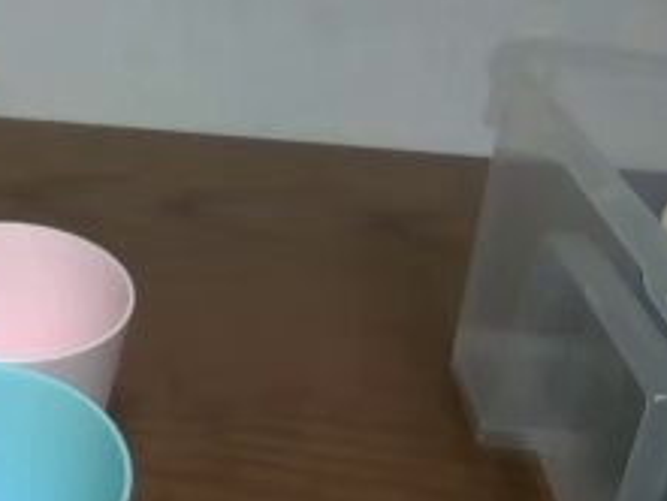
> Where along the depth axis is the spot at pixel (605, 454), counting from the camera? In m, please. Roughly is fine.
~0.32 m
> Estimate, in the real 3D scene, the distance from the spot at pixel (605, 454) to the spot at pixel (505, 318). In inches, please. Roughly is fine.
~3 in
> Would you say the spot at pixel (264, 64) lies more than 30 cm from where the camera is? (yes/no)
yes
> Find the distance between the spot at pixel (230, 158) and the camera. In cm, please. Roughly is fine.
~59 cm
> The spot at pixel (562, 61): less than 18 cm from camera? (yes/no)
no
